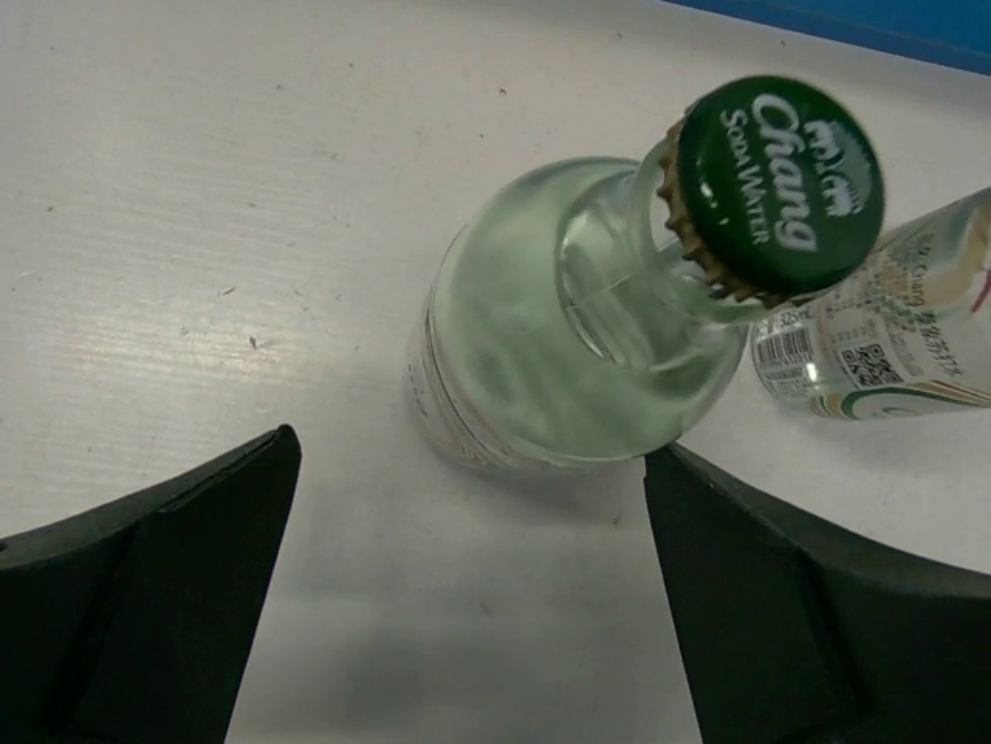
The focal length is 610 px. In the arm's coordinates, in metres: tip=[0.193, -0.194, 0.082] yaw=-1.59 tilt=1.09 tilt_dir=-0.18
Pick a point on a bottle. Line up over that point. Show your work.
Bottle: at (590, 310)
Spot straight below the gripper: (469, 448)
Offset right in the image: about 0.005 m
Offset up in the image: about 0.017 m
Image right, in the arm's axes = (cos(yaw), sin(yaw)) = (cos(-1.59), sin(-1.59)) = (-0.019, -1.000)
Image up, in the arm's axes = (-sin(yaw), cos(yaw)) = (1.000, -0.019)
Move = offset right * image right + offset up * image up = 0.005 * (-0.019, -1.000) + 0.017 * (1.000, -0.019) = (0.017, -0.005) m
Target = tip + move = (0.193, -0.194) + (0.017, -0.005) = (0.210, -0.199) m
Distance to move = sqrt(0.017^2 + (-0.005)^2) = 0.018 m
Lined up before the move (within 0.02 m)? 0.018 < 0.02, so yes
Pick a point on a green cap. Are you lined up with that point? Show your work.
Green cap: at (771, 166)
Spot straight below the gripper: (469, 448)
Offset right in the image: about 0.013 m
Offset up in the image: about 0.025 m
Image right, in the arm's axes = (cos(yaw), sin(yaw)) = (cos(-1.59), sin(-1.59)) = (-0.019, -1.000)
Image up, in the arm's axes = (-sin(yaw), cos(yaw)) = (1.000, -0.019)
Move = offset right * image right + offset up * image up = 0.013 * (-0.019, -1.000) + 0.025 * (1.000, -0.019) = (0.025, -0.013) m
Target = tip + move = (0.193, -0.194) + (0.025, -0.013) = (0.218, -0.207) m
Distance to move = sqrt(0.025^2 + (-0.013)^2) = 0.028 m
Lined up (within 0.02 m)? 0.028 >= 0.02, so no
